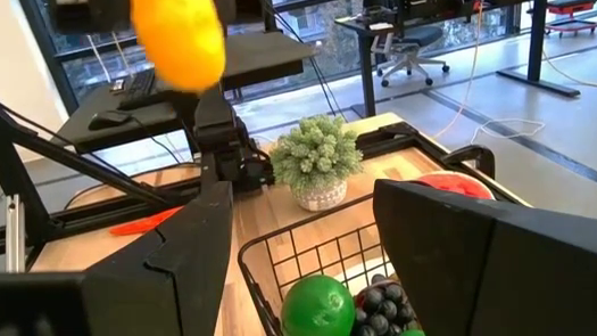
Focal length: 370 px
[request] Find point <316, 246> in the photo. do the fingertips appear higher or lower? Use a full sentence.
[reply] In the photo, the fingertips appear higher than point <316, 246>.
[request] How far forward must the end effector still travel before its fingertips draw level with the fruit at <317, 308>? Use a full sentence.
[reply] The forward distance from the fingertips along the gripper's axis to the fruit at <317, 308> is 15.4 centimetres.
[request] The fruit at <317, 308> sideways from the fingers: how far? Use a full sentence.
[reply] Taken left-right from the claw, the fruit at <317, 308> is located 3.2 centimetres right.
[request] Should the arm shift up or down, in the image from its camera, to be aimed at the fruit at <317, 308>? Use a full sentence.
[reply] Seen from the hand camera, aiming at the fruit at <317, 308> calls for a shift down.
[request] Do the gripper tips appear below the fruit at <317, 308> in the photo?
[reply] No.
